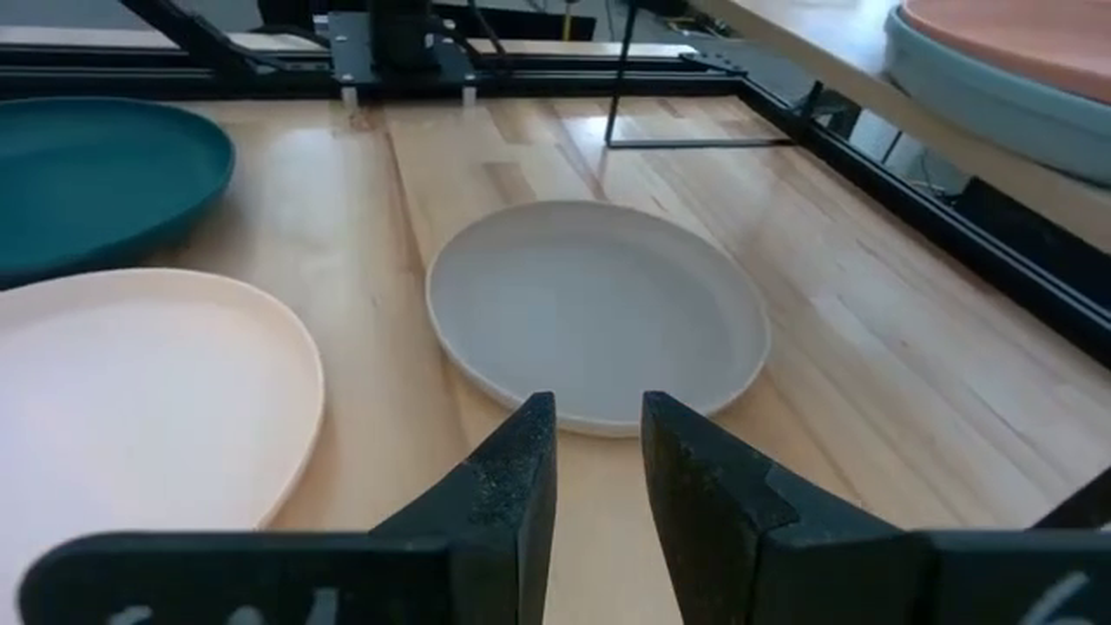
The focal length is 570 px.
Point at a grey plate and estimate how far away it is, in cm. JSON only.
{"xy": [598, 313], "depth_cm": 32.5}
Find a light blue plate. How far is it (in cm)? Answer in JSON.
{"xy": [972, 101], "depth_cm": 17.8}
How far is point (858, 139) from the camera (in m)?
0.533
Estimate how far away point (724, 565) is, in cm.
7.2
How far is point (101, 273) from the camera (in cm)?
27.4
